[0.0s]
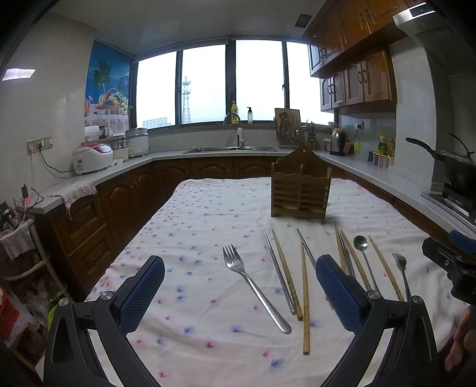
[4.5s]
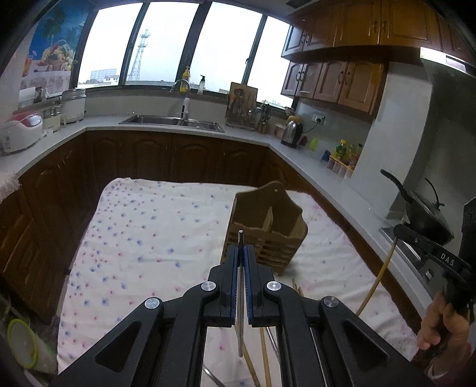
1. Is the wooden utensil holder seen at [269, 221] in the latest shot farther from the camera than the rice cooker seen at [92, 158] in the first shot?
No
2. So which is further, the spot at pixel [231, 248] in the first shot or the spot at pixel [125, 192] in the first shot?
The spot at pixel [125, 192] in the first shot
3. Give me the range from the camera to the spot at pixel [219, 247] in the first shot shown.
Around 378 millimetres
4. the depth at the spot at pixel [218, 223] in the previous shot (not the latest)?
Around 479 millimetres
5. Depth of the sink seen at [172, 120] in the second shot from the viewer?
Around 1413 millimetres
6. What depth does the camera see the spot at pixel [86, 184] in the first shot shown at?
Around 764 millimetres
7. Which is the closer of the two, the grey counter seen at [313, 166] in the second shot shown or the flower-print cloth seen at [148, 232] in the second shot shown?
The flower-print cloth
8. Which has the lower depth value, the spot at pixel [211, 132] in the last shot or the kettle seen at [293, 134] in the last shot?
The spot at pixel [211, 132] in the last shot
